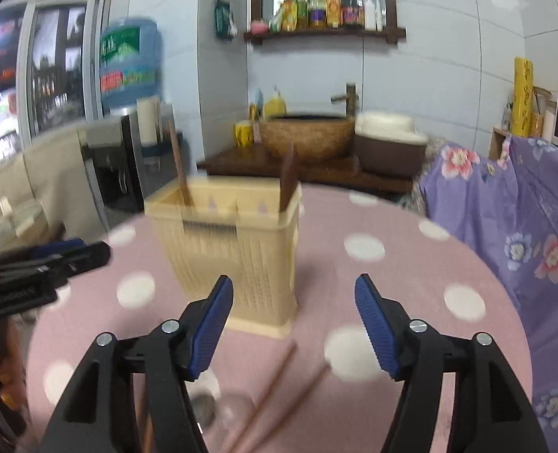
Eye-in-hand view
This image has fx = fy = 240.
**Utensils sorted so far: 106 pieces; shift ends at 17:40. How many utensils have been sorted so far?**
106 pieces

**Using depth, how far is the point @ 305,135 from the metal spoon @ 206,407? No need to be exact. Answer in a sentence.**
The vector from the point @ 305,135 to the metal spoon @ 206,407 has a length of 76 centimeters.

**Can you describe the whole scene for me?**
A robot gripper's dark fingers reach over a table with a pink, white-dotted covering, where a cream slotted container stands near some spoons and thin brown sticks. Behind it are a wooden counter with a basin, a white-tiled wall with a shelf of bottles, and a water dispenser with a blue bottle. A purple floral cloth hangs on the right.

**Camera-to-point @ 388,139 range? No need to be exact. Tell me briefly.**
The point @ 388,139 is at a depth of 60 centimeters.

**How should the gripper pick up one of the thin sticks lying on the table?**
Close the fingers gently across the middle of the stick and lift it straight up.

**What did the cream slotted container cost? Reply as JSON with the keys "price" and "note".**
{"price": null, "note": "The photo doesn't show what the container cost, so I can't tell."}

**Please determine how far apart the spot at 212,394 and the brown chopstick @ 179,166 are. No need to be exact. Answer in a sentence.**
The distance separating the spot at 212,394 and the brown chopstick @ 179,166 is roughly 25 centimeters.

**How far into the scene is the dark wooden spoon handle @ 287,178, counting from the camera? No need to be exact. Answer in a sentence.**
The dark wooden spoon handle @ 287,178 lies at roughly 22 centimeters from the camera.

